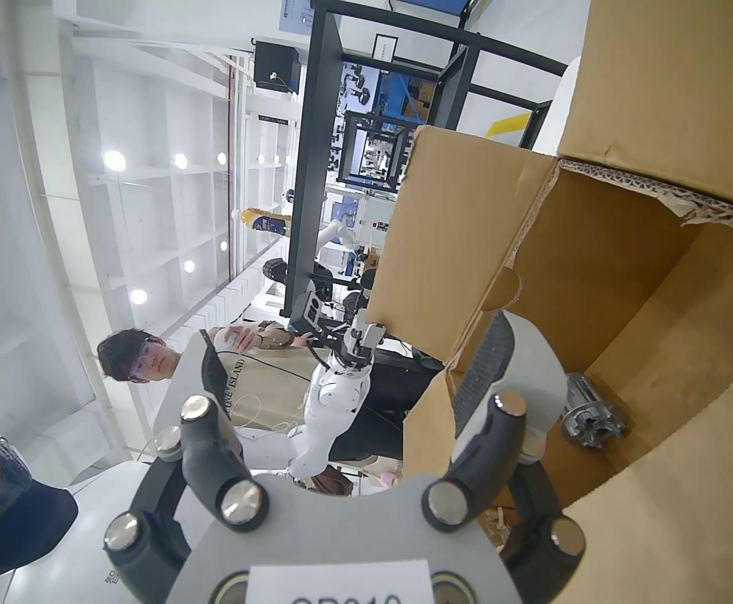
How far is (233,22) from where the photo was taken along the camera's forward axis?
117.54 inches

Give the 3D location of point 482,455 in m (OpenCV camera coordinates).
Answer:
(0.031, 0.039, 0.070)

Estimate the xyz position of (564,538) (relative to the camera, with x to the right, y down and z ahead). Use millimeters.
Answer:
(50, 57, 63)

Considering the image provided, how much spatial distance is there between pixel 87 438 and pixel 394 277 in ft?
16.135

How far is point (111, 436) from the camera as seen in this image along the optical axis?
11.517 feet

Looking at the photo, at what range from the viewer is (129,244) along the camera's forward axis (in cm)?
400.4

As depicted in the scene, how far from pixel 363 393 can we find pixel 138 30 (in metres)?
4.993

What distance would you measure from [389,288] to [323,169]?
2.409ft

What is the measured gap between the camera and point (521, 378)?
79 millimetres

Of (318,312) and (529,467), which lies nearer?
(529,467)

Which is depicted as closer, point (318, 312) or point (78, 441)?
point (318, 312)

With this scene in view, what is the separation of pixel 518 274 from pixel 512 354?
19.3cm

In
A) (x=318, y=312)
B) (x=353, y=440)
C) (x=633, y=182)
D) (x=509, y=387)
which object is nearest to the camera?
(x=509, y=387)

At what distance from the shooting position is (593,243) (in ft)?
0.730

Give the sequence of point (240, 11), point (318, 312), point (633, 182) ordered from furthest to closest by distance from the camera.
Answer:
point (240, 11)
point (318, 312)
point (633, 182)

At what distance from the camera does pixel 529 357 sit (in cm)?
8.2

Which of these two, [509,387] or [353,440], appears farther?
[353,440]

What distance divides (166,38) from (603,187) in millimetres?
4952

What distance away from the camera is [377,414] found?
0.922 m

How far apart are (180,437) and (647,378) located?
356 mm

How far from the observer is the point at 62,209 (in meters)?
3.017

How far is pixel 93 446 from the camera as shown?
3388 millimetres

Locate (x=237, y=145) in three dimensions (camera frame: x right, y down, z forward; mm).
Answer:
(-2337, -2991, 5119)
